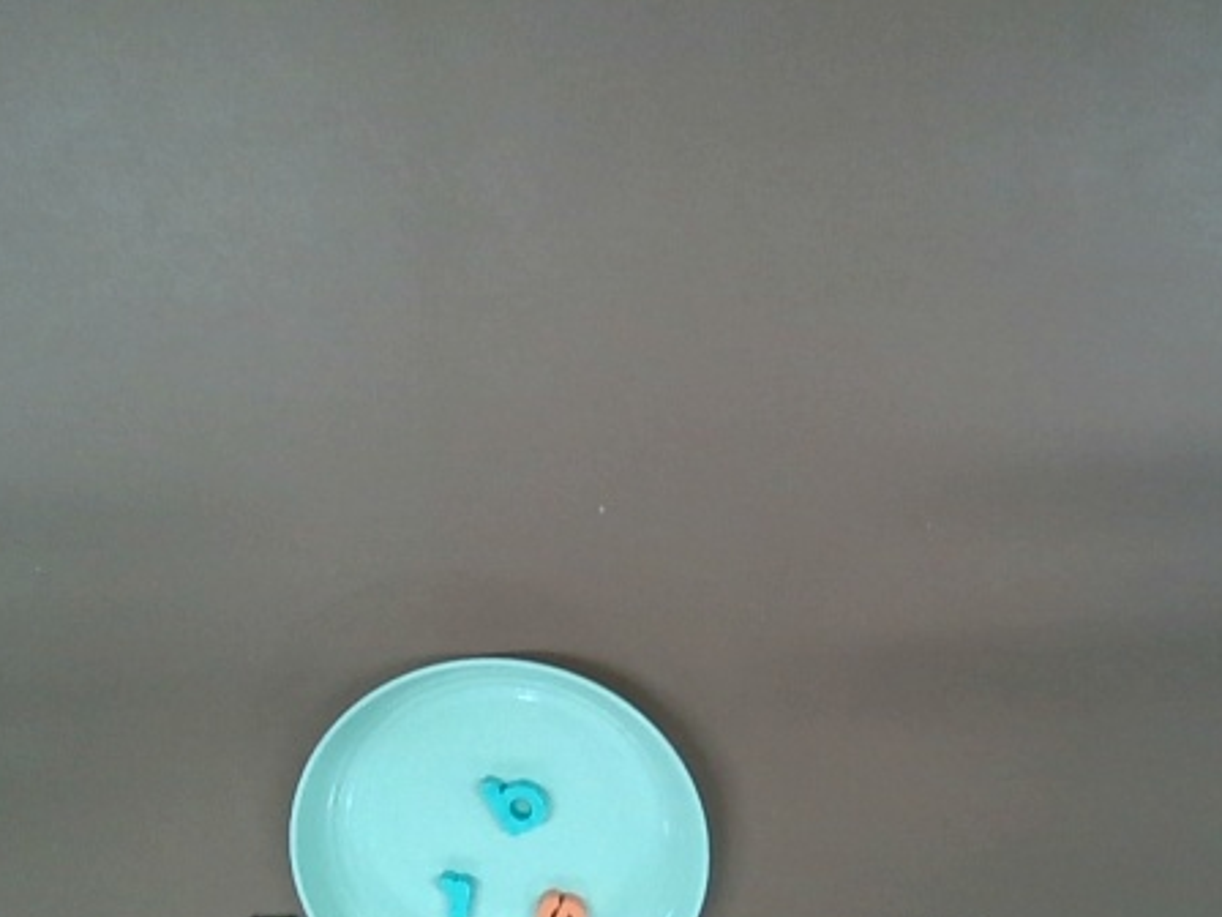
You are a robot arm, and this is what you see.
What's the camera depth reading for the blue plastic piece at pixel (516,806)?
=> 51.0 centimeters
